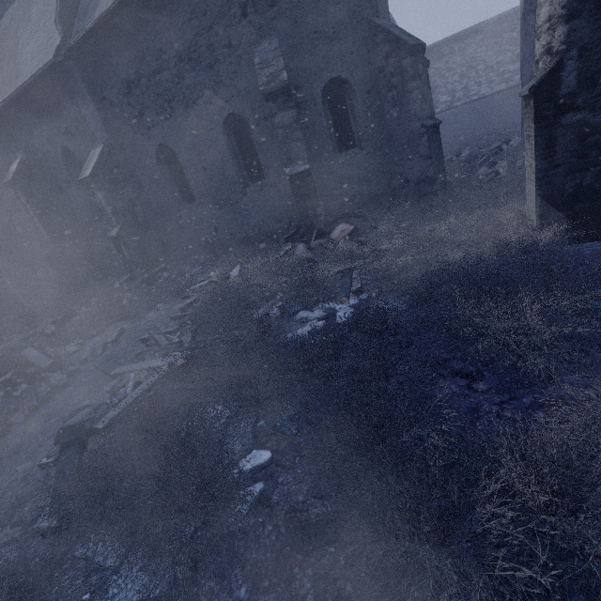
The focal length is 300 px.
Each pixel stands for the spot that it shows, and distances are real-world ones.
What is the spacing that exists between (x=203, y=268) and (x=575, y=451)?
10.4 meters

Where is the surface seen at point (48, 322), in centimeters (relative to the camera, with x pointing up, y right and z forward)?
(-58, -665, 793)

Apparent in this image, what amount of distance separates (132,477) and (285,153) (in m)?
7.15

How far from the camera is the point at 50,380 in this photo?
551cm

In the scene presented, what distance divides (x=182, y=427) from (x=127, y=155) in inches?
423

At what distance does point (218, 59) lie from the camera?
788 centimetres

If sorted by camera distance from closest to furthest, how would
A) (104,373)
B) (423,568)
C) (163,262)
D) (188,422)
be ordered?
(423,568), (188,422), (104,373), (163,262)

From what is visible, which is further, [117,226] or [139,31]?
[117,226]

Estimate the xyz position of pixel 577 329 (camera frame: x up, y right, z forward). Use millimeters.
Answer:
(-268, 2583, 2807)

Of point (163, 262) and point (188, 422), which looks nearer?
point (188, 422)

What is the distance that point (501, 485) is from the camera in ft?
6.00

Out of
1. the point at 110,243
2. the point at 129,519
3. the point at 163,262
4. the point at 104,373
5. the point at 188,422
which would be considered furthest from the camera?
the point at 110,243

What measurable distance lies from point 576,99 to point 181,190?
1026cm

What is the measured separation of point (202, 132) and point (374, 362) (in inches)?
353

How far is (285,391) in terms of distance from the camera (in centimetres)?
329

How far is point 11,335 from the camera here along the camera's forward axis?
29.1 ft

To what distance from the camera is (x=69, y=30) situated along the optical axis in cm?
912

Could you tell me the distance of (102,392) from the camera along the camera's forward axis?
15.0 ft

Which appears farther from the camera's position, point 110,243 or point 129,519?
point 110,243

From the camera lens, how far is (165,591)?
1.92 metres

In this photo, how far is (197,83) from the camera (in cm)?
836

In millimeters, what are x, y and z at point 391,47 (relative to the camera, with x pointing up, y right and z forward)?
(6491, 2324, 7707)

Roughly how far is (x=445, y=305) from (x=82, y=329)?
8353 mm
